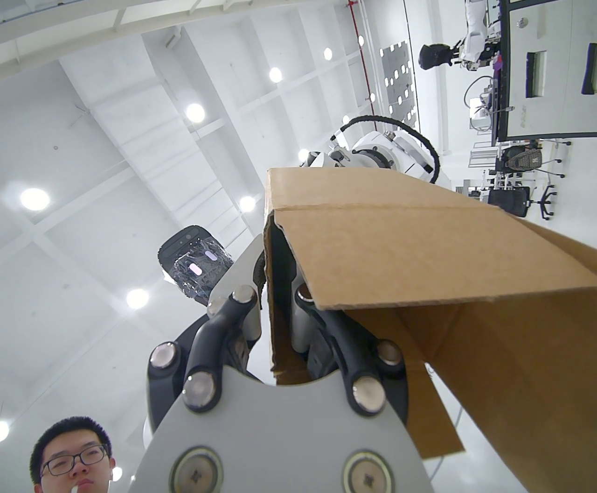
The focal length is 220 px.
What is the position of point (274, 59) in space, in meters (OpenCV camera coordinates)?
(-0.297, -3.359, 4.049)

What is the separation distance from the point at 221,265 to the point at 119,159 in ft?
10.20

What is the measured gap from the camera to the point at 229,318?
0.264ft

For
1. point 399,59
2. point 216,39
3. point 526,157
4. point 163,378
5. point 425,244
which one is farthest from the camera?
point 399,59

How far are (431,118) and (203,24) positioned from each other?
507.2cm

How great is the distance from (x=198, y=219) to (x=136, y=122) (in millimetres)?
1375

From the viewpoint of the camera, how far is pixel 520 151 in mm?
2466

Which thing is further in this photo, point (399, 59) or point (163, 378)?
point (399, 59)

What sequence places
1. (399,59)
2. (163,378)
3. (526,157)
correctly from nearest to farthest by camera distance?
(163,378) < (526,157) < (399,59)

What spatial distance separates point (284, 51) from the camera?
4177 millimetres

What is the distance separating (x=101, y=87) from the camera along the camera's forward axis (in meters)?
2.38

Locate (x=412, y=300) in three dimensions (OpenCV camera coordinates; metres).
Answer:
(0.037, 0.019, 0.068)

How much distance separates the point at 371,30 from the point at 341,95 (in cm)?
162.8

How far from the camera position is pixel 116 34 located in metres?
2.45

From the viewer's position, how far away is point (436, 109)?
491.4 centimetres

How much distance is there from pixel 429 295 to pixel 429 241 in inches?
1.14

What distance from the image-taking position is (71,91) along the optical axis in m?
2.37

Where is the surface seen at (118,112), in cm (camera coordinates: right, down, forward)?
(-201.0, -147.3, 250.2)

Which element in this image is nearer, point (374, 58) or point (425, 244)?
point (425, 244)

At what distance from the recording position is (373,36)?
4.90 m

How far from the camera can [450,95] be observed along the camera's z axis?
15.342ft

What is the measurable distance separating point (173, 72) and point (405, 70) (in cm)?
485.8
